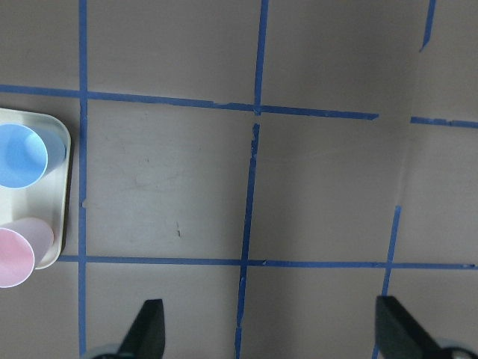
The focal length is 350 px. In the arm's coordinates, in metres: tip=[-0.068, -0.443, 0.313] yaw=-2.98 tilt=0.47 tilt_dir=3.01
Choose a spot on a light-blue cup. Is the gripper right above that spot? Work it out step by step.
Light-blue cup: at (32, 151)
Going straight down, the gripper lands at: (140, 171)
Gap right in the image: about -0.122 m
Gap up in the image: about 0.032 m
Image right, in the arm's axes = (cos(yaw), sin(yaw)) = (cos(-2.98), sin(-2.98)) = (-0.987, -0.161)
Image up, in the arm's axes = (-sin(yaw), cos(yaw)) = (0.161, -0.987)
Move = gap right * image right + gap up * image up = -0.122 * (-0.987, -0.161) + 0.032 * (0.161, -0.987) = (0.126, -0.012) m
Target = tip + move = (-0.068, -0.443) + (0.126, -0.012) = (0.058, -0.455) m
Distance to move = sqrt(0.126^2 + (-0.012)^2) = 0.127 m
Lined up (within 0.02 m)? 0.127 >= 0.02, so no
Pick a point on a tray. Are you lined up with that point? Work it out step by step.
Tray: at (43, 200)
Going straight down, the gripper lands at: (140, 171)
Gap right in the image: about -0.118 m
Gap up in the image: about -0.027 m
Image right, in the arm's axes = (cos(yaw), sin(yaw)) = (cos(-2.98), sin(-2.98)) = (-0.987, -0.161)
Image up, in the arm's axes = (-sin(yaw), cos(yaw)) = (0.161, -0.987)
Move = gap right * image right + gap up * image up = -0.118 * (-0.987, -0.161) + (-0.027) * (0.161, -0.987) = (0.112, 0.046) m
Target = tip + move = (-0.068, -0.443) + (0.112, 0.046) = (0.044, -0.397) m
Distance to move = sqrt(0.112^2 + 0.046^2) = 0.121 m
Lined up (within 0.02 m)? 0.121 >= 0.02, so no
